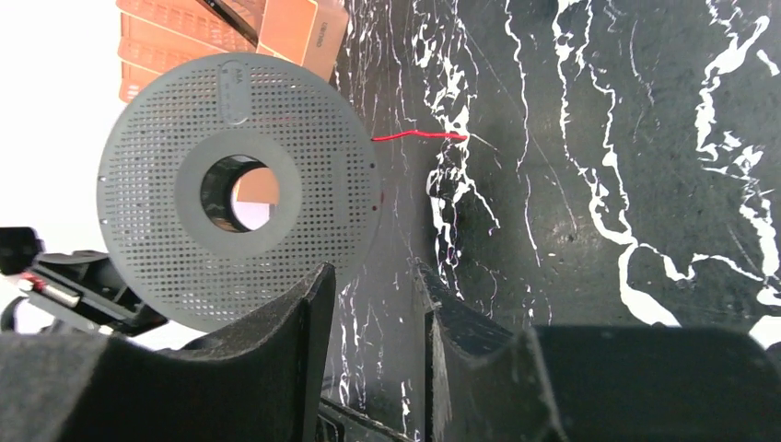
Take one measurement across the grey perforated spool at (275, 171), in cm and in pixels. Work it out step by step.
True size ≈ 19.1 cm
Edges: (102, 229), (369, 140)
Size in pixels = √((369 - 102)² + (229 - 140)²) = 281 px
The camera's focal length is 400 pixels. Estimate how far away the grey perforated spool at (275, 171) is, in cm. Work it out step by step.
Depth = focal length × true size / size in pixels = 400 × 19.1 / 281 = 27.2 cm
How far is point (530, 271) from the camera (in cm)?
23.0
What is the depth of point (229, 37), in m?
0.686
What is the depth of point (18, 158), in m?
0.673
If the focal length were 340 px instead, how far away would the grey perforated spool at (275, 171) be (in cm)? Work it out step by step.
Depth = focal length × true size / size in pixels = 340 × 19.1 / 281 = 23.1 cm
